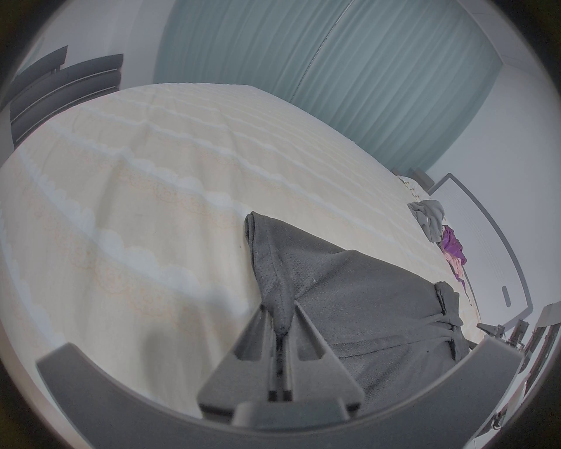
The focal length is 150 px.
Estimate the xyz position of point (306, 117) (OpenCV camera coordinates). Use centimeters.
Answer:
(14.6, -57.7, 71.1)

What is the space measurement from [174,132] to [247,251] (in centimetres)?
18.9

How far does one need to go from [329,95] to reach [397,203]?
1.225 metres

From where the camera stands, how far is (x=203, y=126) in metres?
0.198

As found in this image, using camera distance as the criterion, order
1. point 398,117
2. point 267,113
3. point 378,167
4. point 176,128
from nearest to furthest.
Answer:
point 176,128 < point 267,113 < point 378,167 < point 398,117

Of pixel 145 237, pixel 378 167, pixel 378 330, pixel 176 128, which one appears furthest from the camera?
pixel 378 167

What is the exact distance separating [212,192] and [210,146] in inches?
3.38

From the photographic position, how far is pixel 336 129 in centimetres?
126.9

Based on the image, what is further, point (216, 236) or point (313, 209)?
point (313, 209)

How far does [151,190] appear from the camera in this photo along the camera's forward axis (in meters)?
0.102

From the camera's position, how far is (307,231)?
156 millimetres

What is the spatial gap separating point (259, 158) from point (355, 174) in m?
0.303

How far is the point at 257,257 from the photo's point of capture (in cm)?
10.5

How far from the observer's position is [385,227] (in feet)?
0.869

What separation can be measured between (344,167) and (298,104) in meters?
1.235

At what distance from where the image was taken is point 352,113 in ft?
3.702

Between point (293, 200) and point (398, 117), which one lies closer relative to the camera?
point (293, 200)

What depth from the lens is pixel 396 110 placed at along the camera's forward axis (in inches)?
38.81

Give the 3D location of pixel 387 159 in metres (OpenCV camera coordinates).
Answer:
(1.181, -0.710, 1.356)

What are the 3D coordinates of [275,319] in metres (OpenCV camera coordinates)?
(-0.002, 0.048, 0.069)

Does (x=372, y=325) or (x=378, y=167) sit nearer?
(x=372, y=325)

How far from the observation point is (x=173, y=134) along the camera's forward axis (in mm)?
155

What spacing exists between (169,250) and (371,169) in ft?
2.550
